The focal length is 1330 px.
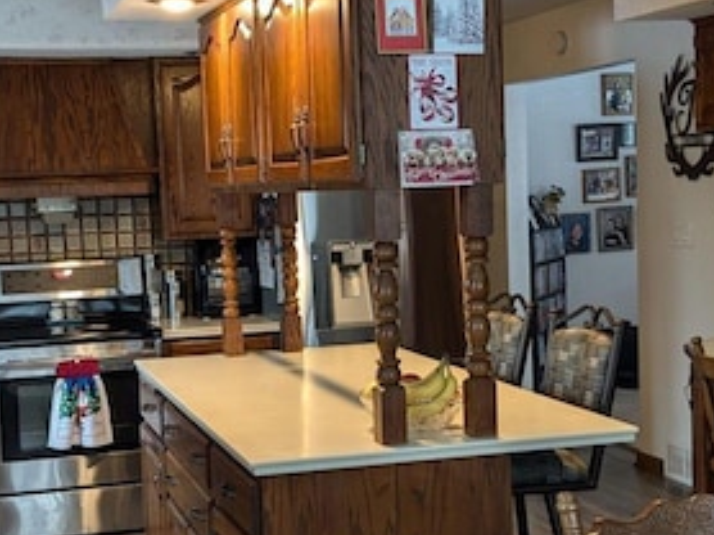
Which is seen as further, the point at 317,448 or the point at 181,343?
the point at 181,343

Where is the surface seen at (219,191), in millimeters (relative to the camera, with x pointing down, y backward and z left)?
(-282, -4950, 513)

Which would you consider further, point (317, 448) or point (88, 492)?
point (88, 492)

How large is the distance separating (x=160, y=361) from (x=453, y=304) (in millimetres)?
3210

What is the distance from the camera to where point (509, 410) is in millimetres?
3647

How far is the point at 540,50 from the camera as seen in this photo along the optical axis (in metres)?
7.37

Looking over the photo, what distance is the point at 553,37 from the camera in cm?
721

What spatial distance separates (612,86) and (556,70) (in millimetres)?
2468

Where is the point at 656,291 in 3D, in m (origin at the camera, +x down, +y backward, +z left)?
(0.12, -6.52, -1.44)

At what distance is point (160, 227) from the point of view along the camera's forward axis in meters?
6.45

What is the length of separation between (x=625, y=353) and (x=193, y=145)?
3955 millimetres

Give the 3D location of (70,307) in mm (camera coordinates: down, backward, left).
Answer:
(190, -6311, 1367)

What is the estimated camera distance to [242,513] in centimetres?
331

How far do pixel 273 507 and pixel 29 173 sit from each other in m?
3.43

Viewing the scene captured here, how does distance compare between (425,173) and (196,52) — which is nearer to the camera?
(425,173)

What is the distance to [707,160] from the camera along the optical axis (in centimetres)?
597

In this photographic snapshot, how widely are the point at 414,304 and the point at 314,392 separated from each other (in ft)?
11.9

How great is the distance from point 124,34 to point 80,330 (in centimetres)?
136

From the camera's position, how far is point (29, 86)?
611 centimetres

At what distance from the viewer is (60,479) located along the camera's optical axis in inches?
228

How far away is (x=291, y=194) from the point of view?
15.3 ft
